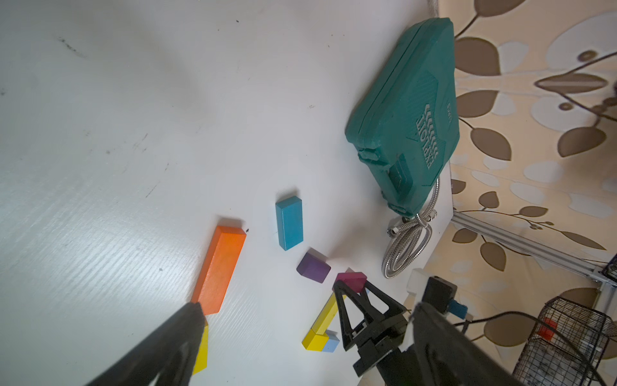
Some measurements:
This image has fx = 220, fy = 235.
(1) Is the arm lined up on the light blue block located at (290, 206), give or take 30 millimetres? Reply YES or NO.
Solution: NO
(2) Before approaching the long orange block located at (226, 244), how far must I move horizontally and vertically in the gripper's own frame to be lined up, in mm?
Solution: Left 81 millimetres / down 52 millimetres
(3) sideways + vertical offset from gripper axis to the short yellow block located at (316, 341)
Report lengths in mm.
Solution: Right 16 millimetres / down 326 millimetres
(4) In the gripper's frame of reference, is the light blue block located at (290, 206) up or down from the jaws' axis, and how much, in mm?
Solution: Down 41 millimetres
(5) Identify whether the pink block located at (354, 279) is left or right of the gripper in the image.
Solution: Right
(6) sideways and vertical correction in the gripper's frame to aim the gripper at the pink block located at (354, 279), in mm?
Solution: Right 78 millimetres / down 196 millimetres
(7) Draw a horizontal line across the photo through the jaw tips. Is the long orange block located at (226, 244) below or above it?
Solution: Above
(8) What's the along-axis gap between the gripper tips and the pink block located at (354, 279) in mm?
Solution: 197 millimetres
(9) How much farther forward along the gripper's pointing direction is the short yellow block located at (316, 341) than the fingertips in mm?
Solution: 179 millimetres
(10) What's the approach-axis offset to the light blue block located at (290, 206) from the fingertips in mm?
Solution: 156 millimetres
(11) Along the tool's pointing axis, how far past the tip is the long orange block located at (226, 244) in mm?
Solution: 107 millimetres
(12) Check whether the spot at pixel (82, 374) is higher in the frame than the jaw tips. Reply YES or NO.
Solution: NO
